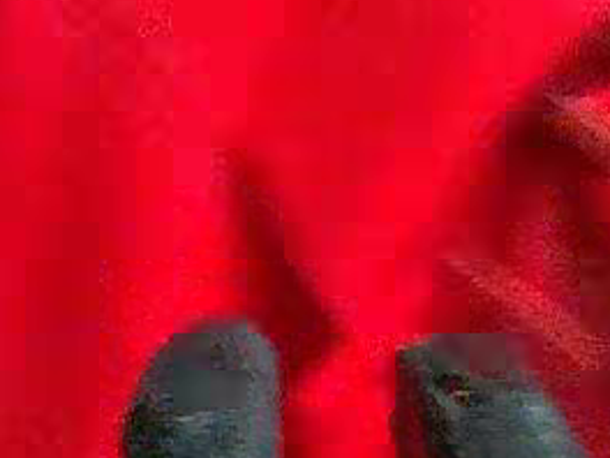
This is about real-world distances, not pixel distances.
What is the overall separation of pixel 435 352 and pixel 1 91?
0.170 metres

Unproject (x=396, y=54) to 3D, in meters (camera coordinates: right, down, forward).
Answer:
(0.020, -0.038, 0.212)

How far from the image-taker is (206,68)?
0.738ft

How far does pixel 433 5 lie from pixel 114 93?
7.6 centimetres

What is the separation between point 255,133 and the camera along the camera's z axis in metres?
0.223

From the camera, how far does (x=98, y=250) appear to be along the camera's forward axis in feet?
0.714

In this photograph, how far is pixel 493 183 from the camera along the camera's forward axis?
0.773ft

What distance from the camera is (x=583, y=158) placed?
0.758 feet

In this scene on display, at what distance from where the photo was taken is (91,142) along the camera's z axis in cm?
22.2

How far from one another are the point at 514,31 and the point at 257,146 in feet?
0.204

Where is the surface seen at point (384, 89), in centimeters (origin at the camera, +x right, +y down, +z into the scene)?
(1.7, -3.1, 21.1)

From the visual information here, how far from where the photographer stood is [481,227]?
0.781ft

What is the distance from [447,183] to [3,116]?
0.108 m

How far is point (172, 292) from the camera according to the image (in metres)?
0.211

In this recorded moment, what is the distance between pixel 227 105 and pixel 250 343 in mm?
144

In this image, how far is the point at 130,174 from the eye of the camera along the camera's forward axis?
217 millimetres

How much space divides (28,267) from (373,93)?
0.303 feet

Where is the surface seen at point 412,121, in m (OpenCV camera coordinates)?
(0.023, -0.023, 0.206)
